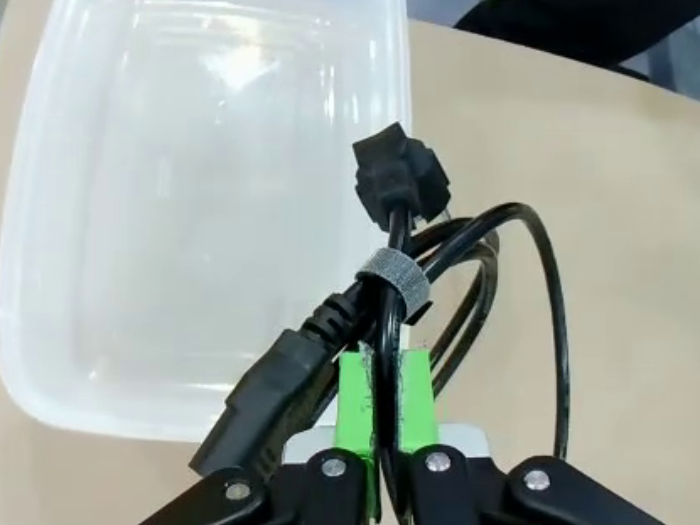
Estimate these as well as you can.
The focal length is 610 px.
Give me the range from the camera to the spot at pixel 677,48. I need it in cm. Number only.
123.8
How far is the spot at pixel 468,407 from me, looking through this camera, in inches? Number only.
17.1
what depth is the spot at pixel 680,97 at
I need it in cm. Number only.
55.9
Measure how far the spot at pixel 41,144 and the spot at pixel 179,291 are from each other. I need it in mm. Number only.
138
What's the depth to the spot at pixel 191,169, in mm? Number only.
412
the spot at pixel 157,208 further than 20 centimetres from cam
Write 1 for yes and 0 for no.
1
